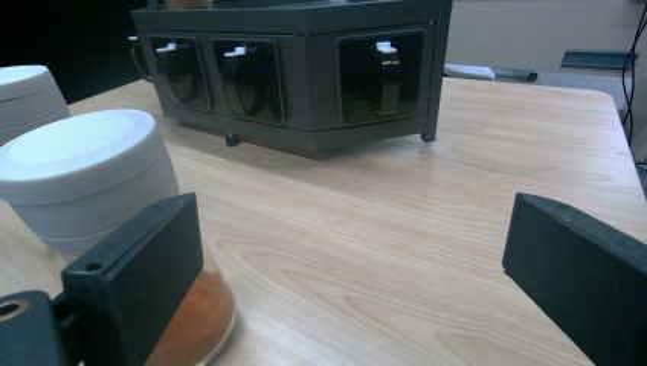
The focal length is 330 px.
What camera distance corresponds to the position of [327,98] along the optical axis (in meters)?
0.309

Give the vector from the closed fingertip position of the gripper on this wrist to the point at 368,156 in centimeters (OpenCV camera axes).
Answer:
(4.1, -3.6, 24.9)

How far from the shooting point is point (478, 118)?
41.8 centimetres

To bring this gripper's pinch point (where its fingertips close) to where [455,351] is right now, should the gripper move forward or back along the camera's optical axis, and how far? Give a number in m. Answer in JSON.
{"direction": "forward", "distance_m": 0.066}

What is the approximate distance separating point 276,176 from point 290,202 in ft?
0.161

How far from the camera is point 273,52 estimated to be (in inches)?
11.67

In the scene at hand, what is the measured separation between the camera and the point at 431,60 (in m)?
0.310

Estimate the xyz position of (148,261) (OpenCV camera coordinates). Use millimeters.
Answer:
(-37, 17, 71)

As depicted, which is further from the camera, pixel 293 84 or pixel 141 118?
pixel 293 84

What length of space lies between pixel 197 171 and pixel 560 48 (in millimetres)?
1449

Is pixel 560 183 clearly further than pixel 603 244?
Yes

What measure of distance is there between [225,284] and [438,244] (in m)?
0.153

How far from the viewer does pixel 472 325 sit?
190mm

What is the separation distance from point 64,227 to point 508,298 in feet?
0.750

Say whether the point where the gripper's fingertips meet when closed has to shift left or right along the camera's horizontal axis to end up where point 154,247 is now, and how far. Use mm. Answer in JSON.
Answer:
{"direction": "left", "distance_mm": 46}

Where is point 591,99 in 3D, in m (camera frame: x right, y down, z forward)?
(0.350, -0.109, 0.430)

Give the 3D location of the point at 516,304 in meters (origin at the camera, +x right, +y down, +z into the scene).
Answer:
(0.116, 0.073, 0.198)

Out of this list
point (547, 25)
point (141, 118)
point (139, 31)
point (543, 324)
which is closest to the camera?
point (141, 118)

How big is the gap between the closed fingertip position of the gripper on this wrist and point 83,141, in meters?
0.098

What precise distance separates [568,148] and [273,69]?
0.305 m

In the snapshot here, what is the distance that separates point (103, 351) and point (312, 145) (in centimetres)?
28.3

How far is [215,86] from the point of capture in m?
0.362

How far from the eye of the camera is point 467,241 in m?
0.245

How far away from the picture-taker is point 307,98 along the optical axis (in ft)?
1.005

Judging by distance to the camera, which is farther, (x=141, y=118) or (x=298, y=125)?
(x=298, y=125)

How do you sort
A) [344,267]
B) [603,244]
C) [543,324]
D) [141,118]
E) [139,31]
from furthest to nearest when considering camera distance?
1. [139,31]
2. [344,267]
3. [543,324]
4. [141,118]
5. [603,244]

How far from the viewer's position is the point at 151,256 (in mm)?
72
